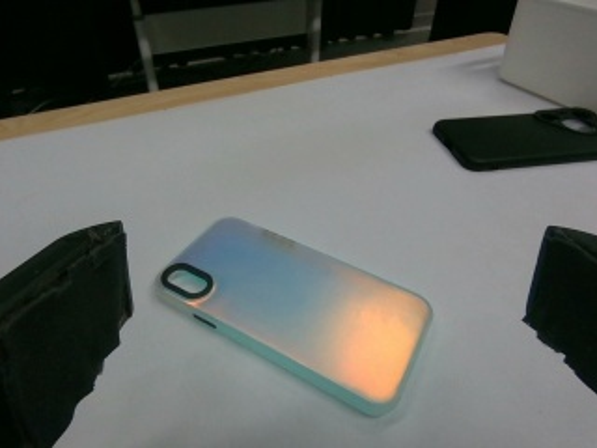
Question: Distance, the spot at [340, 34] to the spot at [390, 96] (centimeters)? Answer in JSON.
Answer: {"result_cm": 221.1}

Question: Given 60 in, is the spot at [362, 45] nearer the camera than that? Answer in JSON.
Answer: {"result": false}

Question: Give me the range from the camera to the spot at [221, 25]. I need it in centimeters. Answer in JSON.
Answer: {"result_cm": 166.5}

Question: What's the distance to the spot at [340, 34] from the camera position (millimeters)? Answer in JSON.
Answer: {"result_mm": 2418}

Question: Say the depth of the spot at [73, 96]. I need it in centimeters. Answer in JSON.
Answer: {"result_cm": 166.1}

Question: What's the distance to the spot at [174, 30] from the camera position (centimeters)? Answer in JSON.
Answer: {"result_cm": 157.8}

